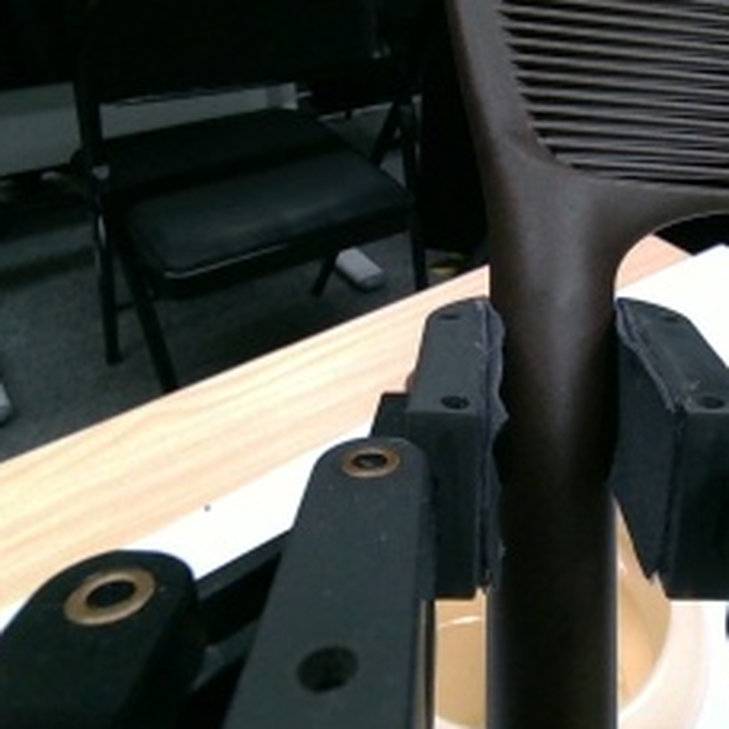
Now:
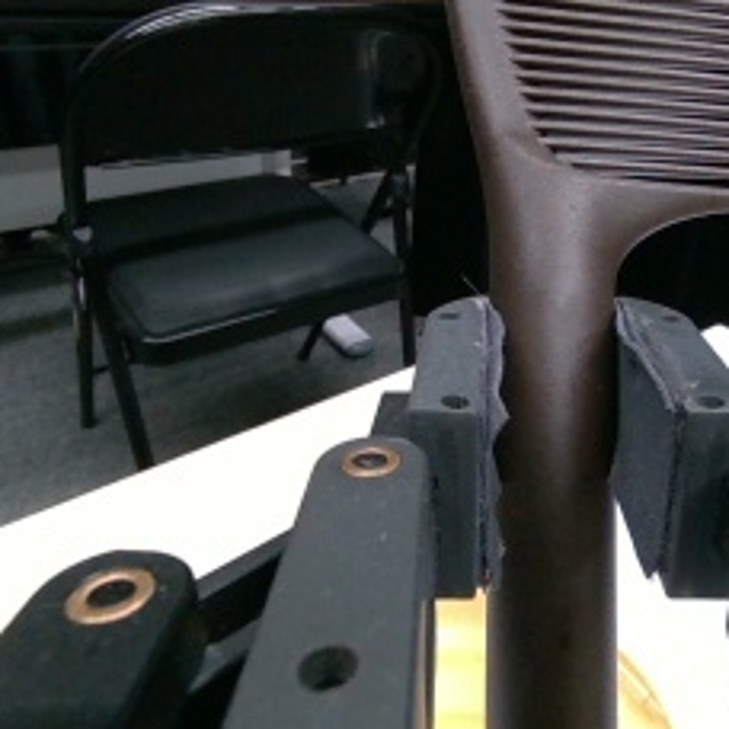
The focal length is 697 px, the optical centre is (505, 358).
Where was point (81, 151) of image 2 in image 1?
[94, 90]
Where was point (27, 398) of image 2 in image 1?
[52, 336]
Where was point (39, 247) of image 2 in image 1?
[51, 189]
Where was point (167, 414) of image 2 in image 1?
[188, 349]
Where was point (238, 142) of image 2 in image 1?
[246, 76]
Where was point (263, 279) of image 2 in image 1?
[277, 214]
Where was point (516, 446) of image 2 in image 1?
moved
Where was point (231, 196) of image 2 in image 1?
[240, 132]
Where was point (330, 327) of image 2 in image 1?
[343, 261]
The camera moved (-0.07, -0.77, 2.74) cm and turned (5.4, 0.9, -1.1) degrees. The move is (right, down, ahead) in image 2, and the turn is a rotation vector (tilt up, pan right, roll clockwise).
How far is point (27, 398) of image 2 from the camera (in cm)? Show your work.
Same point in image 1: (52, 336)
Lens distortion: small
Without the rotation = (52, 336) rotated by (-5.4, -0.9, 1.1) degrees = (36, 393)
Shift in x = 36 - 27 = 9 px, too small to triangulate
Depth: about 127.5 cm
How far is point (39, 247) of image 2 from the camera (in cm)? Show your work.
Same point in image 1: (51, 189)
Lens distortion: small
Without the rotation = (51, 189) rotated by (-5.4, -0.9, 1.1) degrees = (47, 247)
Shift in x = 47 - 39 = 8 px, too small to triangulate
Depth: about 166.5 cm
